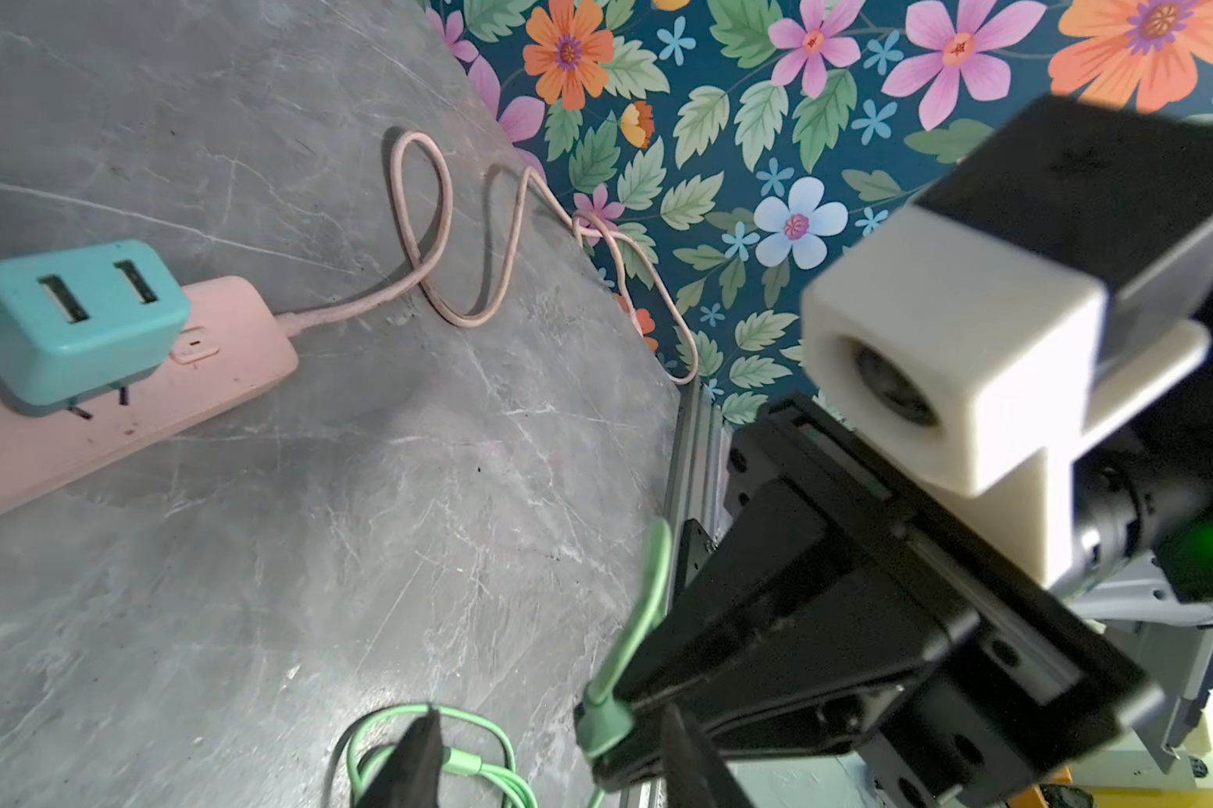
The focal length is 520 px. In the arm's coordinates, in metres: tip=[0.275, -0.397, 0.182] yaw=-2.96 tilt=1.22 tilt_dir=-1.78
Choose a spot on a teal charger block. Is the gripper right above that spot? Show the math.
Teal charger block: pixel (80, 317)
Going straight down, the gripper lands at: (226, 774)
Gap right in the picture: about -0.094 m
Gap up in the picture: about 0.092 m
Picture right, in the arm's axes = (cos(yaw), sin(yaw)) = (cos(-2.96), sin(-2.96)) = (-0.984, -0.181)
Picture up, in the arm's axes = (-sin(yaw), cos(yaw)) = (0.181, -0.984)
Move = gap right * picture right + gap up * picture up = -0.094 * (-0.984, -0.181) + 0.092 * (0.181, -0.984) = (0.109, -0.074) m
Target = tip + move = (0.275, -0.397) + (0.109, -0.074) = (0.384, -0.471) m
Distance to move = sqrt(0.109^2 + (-0.074)^2) = 0.132 m
Lined up (within 0.02 m)? 0.132 >= 0.02, so no
